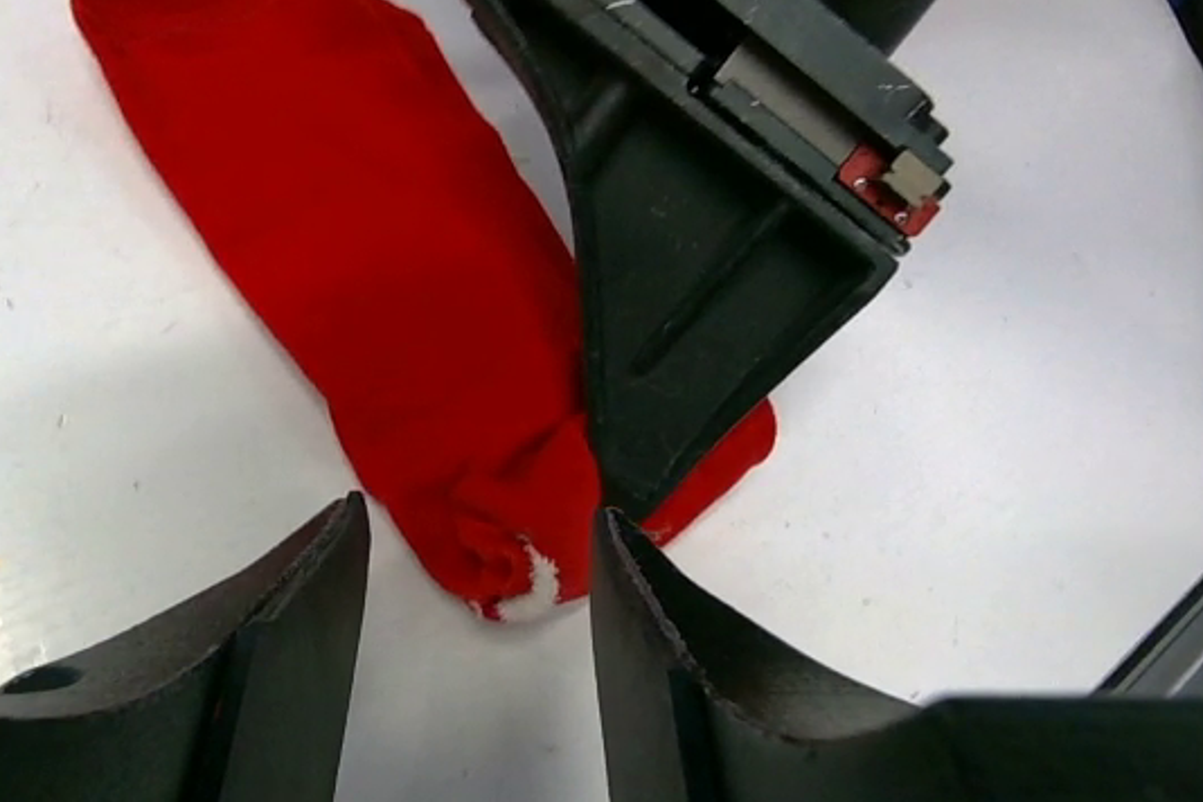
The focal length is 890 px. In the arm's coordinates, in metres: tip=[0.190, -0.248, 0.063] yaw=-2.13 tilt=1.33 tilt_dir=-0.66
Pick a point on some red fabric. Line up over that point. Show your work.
Red fabric: at (303, 116)
Spot straight below the gripper: (387, 594)
Gap right in the picture: about -0.035 m
Gap up in the picture: about 0.112 m
Picture right, in the arm's axes = (cos(yaw), sin(yaw)) = (cos(-2.13), sin(-2.13)) = (-0.531, -0.848)
Picture up, in the arm's axes = (-sin(yaw), cos(yaw)) = (0.848, -0.531)
Move = gap right * picture right + gap up * picture up = -0.035 * (-0.531, -0.848) + 0.112 * (0.848, -0.531) = (0.114, -0.030) m
Goal = tip + move = (0.190, -0.248) + (0.114, -0.030) = (0.304, -0.278) m
Length of the move = sqrt(0.114^2 + (-0.030)^2) = 0.118 m
Lined up before the move (within 0.02 m)? 0.118 >= 0.02, so no
